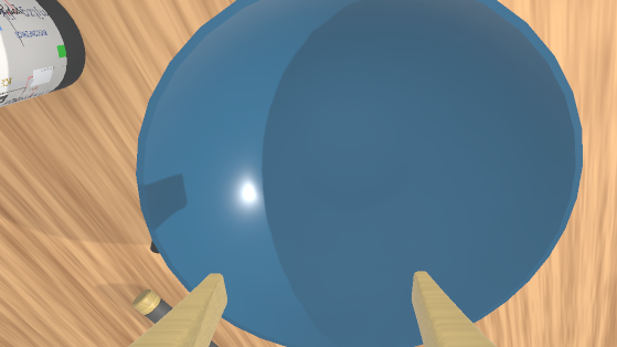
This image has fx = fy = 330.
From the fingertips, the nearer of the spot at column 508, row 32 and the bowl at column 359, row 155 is the bowl.
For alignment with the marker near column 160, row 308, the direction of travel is left.
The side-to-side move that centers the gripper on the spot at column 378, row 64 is 3.0 centimetres to the right.
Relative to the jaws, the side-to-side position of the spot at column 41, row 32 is 13.3 centimetres to the left.
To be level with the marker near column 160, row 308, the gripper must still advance 9.1 centimetres.
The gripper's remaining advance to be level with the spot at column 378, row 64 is 8.1 centimetres.
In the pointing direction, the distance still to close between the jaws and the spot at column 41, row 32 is 6.2 centimetres.
